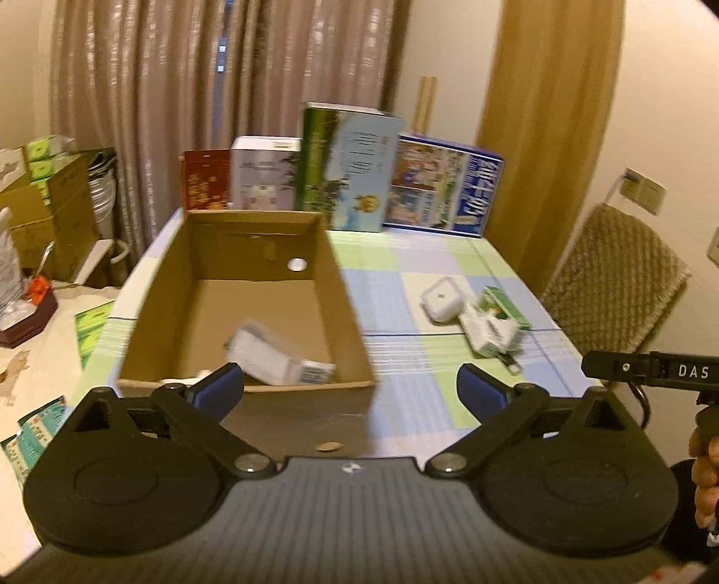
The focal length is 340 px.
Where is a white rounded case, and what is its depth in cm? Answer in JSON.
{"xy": [443, 299], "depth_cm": 52.4}
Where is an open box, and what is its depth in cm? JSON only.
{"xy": [252, 292], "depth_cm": 52.6}
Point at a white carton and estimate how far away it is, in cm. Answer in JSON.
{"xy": [488, 330], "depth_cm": 47.9}
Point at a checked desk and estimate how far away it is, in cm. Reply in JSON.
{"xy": [418, 404], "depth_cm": 39.4}
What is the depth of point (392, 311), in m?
0.55
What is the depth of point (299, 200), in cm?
68.9
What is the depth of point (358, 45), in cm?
126.4
